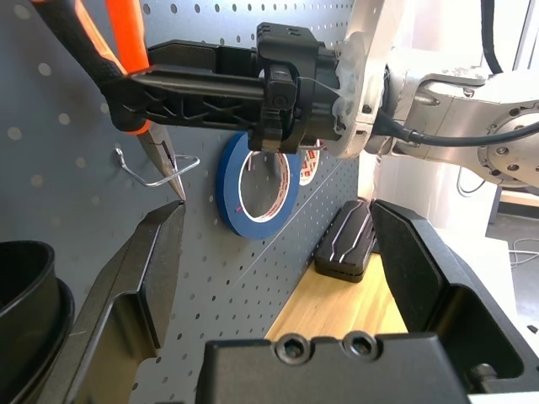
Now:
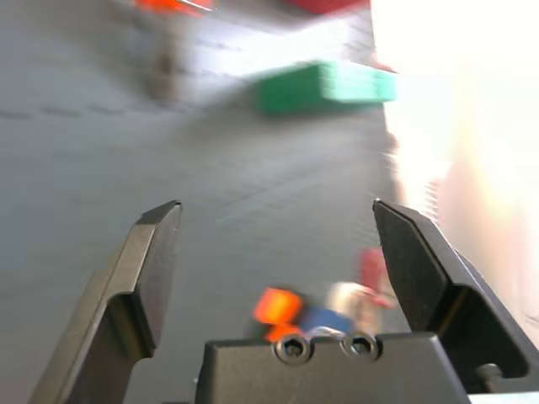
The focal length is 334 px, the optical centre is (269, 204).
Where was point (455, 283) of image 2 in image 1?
on the gripper
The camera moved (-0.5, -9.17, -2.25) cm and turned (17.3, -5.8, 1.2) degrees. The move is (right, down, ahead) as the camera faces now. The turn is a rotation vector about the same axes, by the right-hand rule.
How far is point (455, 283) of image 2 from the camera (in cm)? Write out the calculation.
Same point in image 1: it moves with the camera, so can't triangulate
Depth by eye ≈ 7.9 cm
